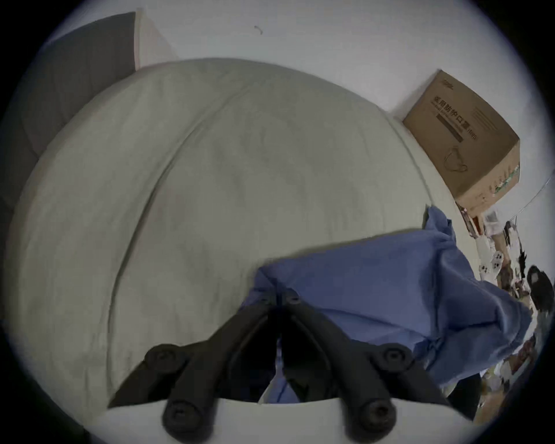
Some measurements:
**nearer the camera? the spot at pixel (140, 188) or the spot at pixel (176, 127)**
The spot at pixel (140, 188).

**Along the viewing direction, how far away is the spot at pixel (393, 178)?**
Roughly 23.4 cm.

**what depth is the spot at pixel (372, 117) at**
Roughly 41.3 cm.

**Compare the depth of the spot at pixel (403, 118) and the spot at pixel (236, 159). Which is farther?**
The spot at pixel (403, 118).

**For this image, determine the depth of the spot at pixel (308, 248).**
Roughly 13.0 cm.

